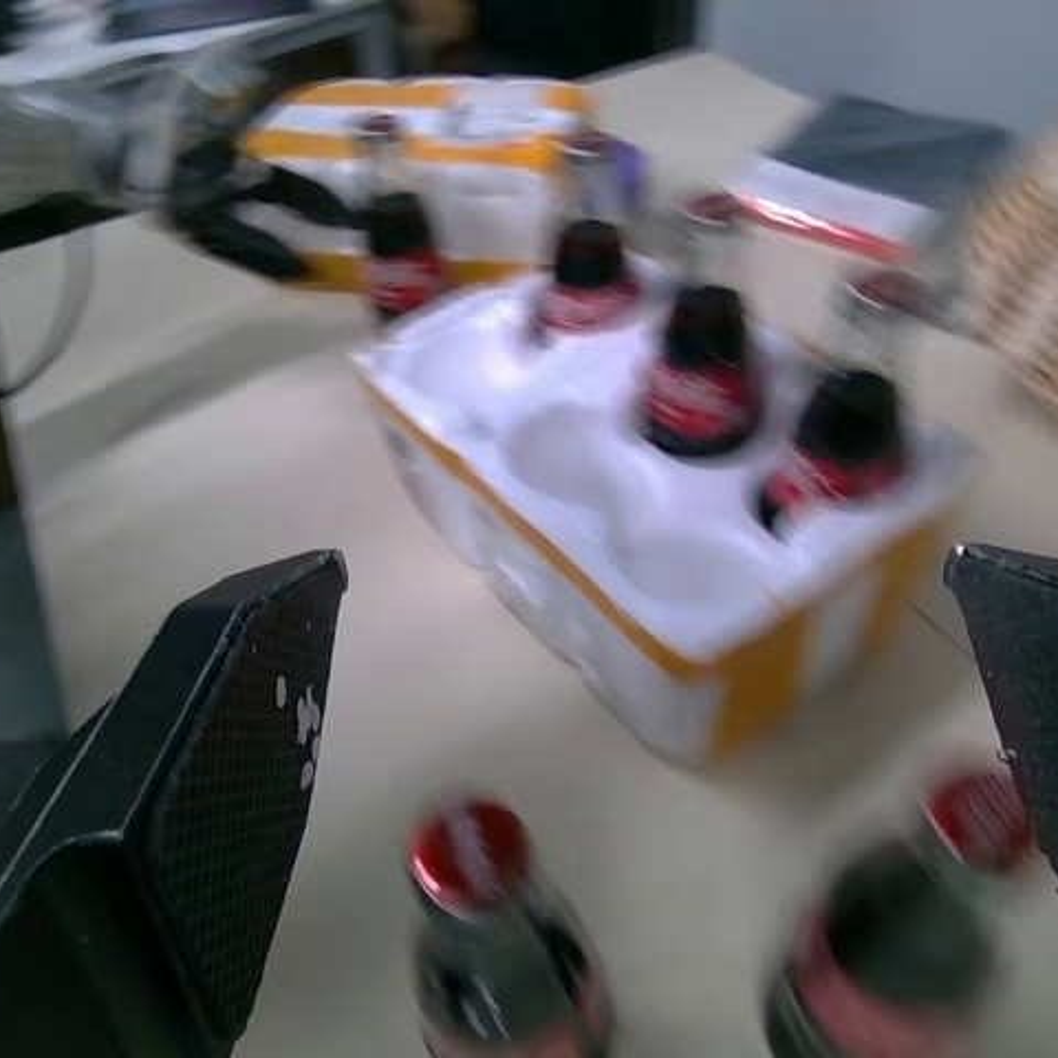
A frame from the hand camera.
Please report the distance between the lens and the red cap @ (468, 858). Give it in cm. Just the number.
19.0
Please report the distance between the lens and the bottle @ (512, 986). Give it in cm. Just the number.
21.4
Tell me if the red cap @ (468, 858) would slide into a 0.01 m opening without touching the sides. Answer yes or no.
no
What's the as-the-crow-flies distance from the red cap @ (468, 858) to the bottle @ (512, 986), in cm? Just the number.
4.9
